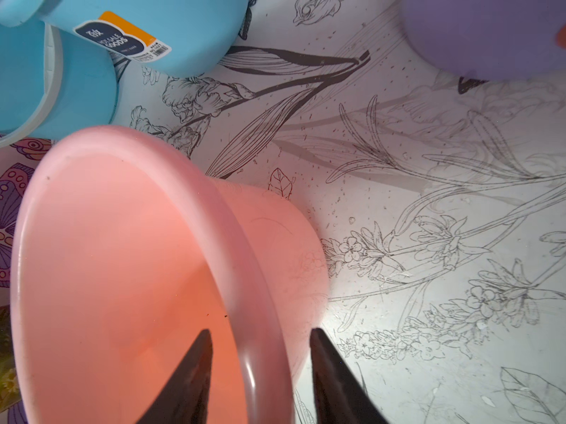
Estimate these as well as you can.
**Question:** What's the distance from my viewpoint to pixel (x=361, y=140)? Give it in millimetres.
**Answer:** Maybe 232 mm.

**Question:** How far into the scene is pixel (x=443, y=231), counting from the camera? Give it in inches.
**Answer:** Roughly 8.3 in.

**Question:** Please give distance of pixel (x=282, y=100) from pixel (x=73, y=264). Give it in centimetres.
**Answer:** Just about 23.6 cm.

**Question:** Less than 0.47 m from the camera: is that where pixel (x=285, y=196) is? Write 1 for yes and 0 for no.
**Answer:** 1

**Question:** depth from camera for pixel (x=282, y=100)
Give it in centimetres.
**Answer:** I'd estimate 26.1 cm.

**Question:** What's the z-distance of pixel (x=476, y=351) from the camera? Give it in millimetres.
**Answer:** Its depth is about 206 mm.

